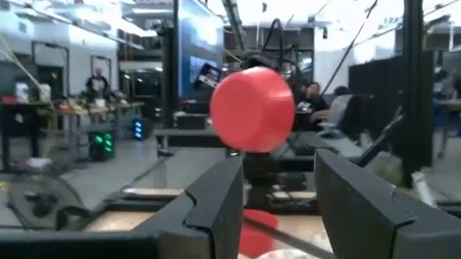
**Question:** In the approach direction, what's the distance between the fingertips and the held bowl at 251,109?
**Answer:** Still 31.1 centimetres.

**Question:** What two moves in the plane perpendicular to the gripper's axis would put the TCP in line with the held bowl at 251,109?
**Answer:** It's 0.3 centimetres left and 9.8 centimetres down.

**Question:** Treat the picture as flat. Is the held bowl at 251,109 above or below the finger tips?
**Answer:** The held bowl at 251,109 appears above the finger tips in the picture.

